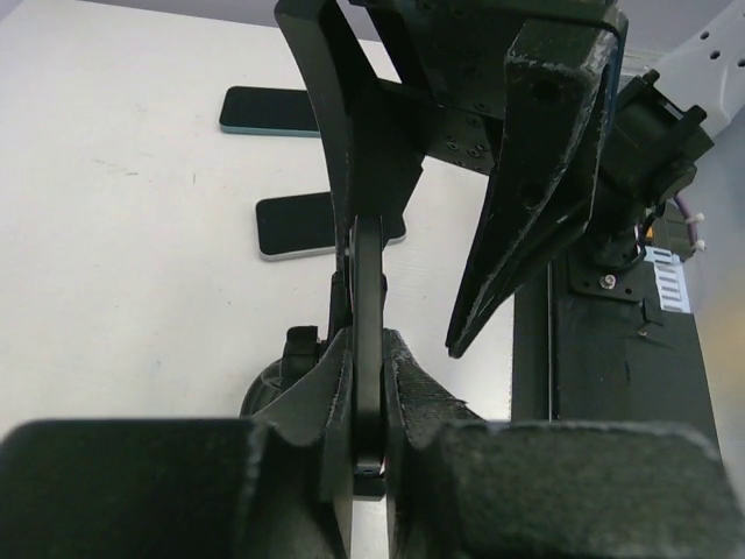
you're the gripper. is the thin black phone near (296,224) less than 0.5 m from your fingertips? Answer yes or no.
yes
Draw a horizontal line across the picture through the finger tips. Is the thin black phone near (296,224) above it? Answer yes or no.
yes
